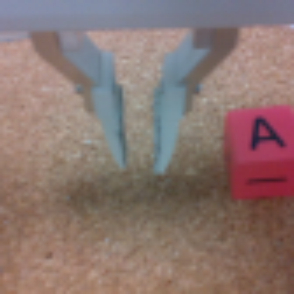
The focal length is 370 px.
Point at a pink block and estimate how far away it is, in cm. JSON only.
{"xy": [260, 152], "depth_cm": 17.7}
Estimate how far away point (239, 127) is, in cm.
18.6
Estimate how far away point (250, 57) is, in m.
0.268
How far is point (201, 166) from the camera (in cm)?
21.6
